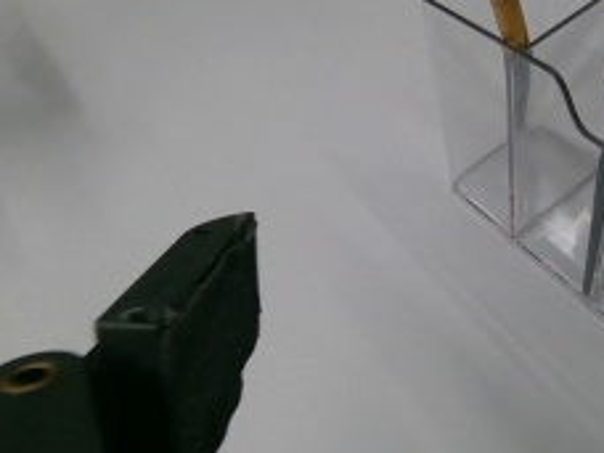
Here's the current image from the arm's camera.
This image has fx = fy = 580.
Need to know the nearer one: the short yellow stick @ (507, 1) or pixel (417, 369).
the short yellow stick @ (507, 1)
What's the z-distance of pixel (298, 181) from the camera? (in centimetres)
roughly 28.8 cm
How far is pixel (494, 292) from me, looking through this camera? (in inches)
roughly 8.7 in
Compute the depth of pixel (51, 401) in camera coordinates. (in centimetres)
roughly 6.4 cm
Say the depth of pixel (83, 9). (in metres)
roughly 0.457 m
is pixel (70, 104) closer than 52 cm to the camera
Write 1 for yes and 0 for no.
1
